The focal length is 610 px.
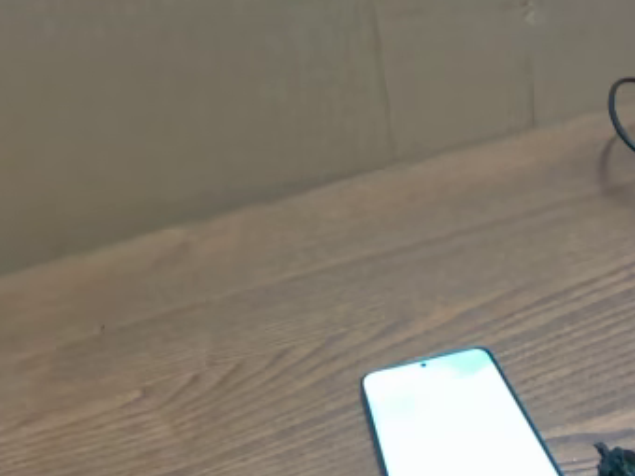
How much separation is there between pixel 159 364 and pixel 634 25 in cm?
55.0

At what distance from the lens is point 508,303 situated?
39.8 cm

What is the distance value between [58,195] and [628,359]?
1.736ft

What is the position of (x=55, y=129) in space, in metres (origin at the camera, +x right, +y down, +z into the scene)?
(-0.259, -0.107, 0.585)

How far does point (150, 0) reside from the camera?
0.547 metres

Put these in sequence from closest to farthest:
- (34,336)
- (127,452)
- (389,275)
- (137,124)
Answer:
(127,452) < (389,275) < (34,336) < (137,124)

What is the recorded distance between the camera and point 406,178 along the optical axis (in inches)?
23.70

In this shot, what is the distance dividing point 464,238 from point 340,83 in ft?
0.701

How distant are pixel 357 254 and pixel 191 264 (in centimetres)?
15.2

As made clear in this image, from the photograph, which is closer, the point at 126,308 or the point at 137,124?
the point at 126,308

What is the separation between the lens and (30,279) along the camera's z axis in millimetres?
587

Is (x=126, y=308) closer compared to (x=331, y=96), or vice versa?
(x=126, y=308)

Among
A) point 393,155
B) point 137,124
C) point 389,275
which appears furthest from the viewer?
point 393,155

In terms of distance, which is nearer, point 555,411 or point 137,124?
point 555,411

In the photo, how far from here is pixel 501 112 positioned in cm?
63.8

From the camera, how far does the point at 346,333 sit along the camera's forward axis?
40.5 cm

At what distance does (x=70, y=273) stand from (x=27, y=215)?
98 millimetres

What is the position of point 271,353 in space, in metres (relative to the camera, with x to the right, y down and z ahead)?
(-0.031, 0.077, 0.400)

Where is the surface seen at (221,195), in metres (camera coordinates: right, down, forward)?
(-0.102, -0.045, 0.636)

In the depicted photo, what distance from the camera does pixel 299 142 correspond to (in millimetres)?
622

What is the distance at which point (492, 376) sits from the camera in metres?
0.331

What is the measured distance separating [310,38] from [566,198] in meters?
0.268

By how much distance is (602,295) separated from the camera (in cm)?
38.7
